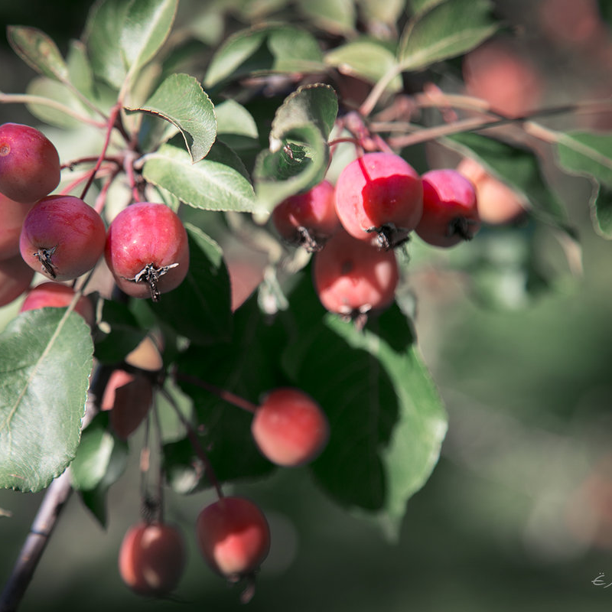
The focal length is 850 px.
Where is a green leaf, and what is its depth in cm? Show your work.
Position in the image: (366, 405)
Edge pixels: (308, 279), (394, 534)
Size in pixels = sqrt((394 - 308)^2 + (534 - 279)^2) = 269 px
Actual size: about 8.0 cm
Distance from the camera = focal length * actual size / size in pixels = 850 * 8.0 / 269 = 25.3 cm
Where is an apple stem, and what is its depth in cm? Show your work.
Position in the image: (196, 444)
Edge pixels: (164, 389), (222, 498)
Size in pixels = sqrt((222 - 164)^2 + (498 - 389)^2) = 123 px
Actual size: about 3.6 cm
Distance from the camera = focal length * actual size / size in pixels = 850 * 3.6 / 123 = 24.9 cm
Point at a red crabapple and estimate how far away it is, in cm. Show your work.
Position in the image: (148, 249)
Edge pixels: (144, 202), (151, 298)
Size in pixels = sqrt((151 - 144)^2 + (298 - 202)^2) = 96 px
Actual size: about 2.1 cm
Distance from the camera = focal length * actual size / size in pixels = 850 * 2.1 / 96 = 18.6 cm
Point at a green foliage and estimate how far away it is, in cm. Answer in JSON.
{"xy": [8, 409], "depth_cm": 18.9}
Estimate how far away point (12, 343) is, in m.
0.20
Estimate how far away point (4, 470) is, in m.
0.18
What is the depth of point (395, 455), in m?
0.25
